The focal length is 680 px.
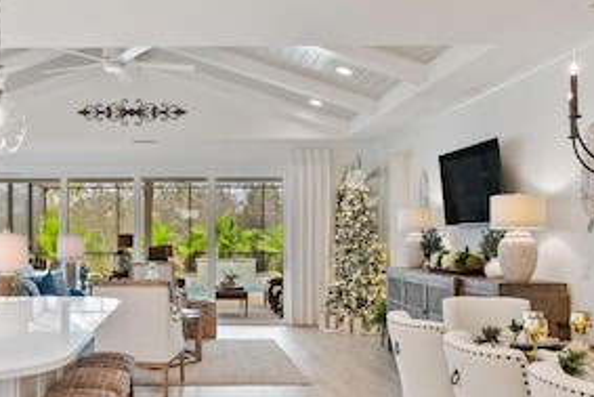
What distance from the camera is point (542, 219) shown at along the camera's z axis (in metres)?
5.53

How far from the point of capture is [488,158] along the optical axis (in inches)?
254

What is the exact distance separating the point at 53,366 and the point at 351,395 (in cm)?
389

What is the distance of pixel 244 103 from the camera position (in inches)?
370

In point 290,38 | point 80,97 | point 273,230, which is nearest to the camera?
point 290,38

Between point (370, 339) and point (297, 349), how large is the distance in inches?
51.9

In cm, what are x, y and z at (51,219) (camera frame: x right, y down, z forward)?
(-390, 33, 1034)

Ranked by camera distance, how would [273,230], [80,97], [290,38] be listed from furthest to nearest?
[273,230], [80,97], [290,38]

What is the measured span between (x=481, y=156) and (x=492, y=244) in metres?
0.83

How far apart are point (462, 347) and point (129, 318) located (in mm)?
3562

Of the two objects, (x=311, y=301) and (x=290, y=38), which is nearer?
(x=290, y=38)

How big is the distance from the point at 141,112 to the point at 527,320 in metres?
6.65

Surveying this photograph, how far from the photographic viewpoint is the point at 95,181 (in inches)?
411

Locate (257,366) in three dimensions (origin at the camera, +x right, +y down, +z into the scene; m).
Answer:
(-0.41, 1.65, 6.66)

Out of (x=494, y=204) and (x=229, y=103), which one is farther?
(x=229, y=103)

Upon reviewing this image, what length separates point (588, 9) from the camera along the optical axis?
453cm

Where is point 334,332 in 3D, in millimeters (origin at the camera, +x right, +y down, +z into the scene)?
(458, 1793, 9240)

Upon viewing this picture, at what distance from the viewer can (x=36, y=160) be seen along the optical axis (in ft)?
33.2

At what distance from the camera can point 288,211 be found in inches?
398

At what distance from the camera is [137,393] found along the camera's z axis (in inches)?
215

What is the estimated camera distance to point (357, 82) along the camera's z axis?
811 centimetres

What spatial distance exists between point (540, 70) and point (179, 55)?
430 cm

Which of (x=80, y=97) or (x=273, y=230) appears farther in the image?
(x=273, y=230)
